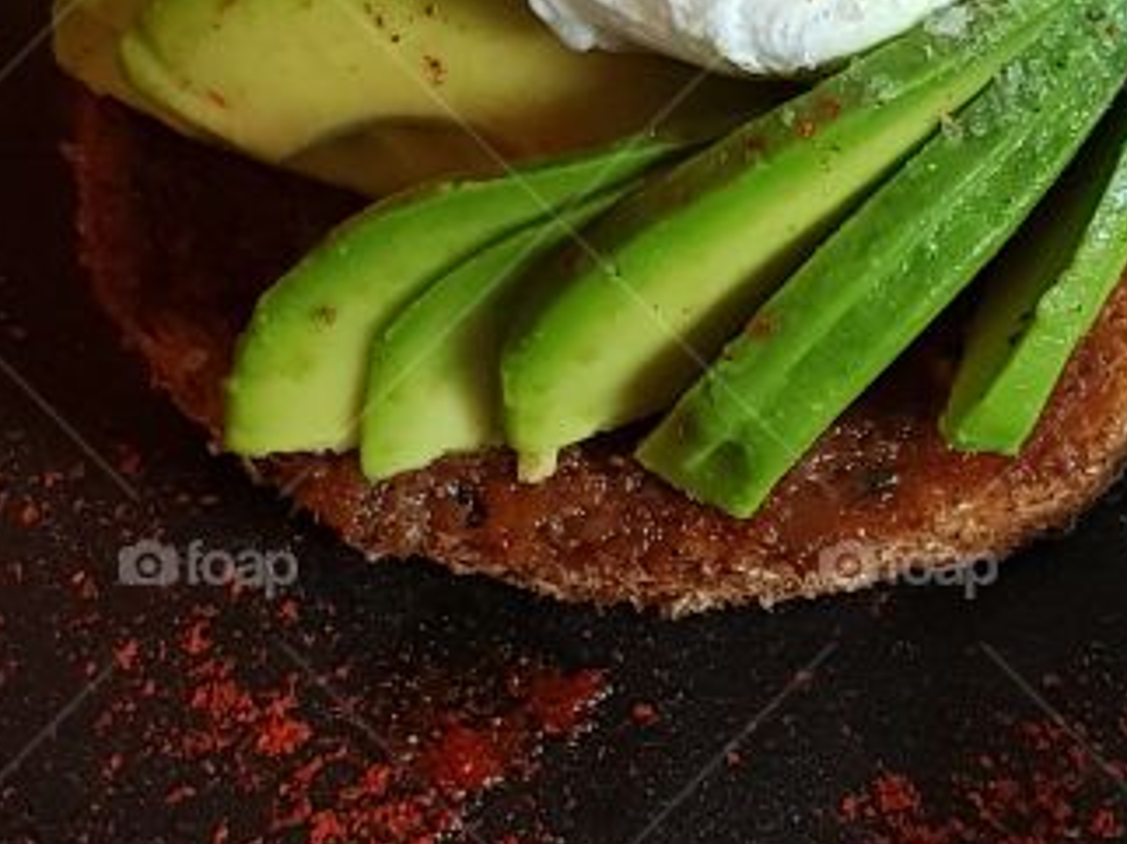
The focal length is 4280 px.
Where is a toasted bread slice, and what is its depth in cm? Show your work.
Position in the image: (600, 492)
Opposite edges: (106, 313), (1111, 485)
Apparent size = √((1111 − 106)² + (485 − 313)²) = 1020 px
Actual size ≈ 7.8 cm
Distance from the camera = focal length × actual size / apparent size = 4280 × 7.8 / 1020 = 32.7 cm
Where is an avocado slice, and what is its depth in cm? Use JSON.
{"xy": [775, 197], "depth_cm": 31.7}
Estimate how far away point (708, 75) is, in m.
0.326
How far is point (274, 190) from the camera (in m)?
0.335
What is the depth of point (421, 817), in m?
0.322
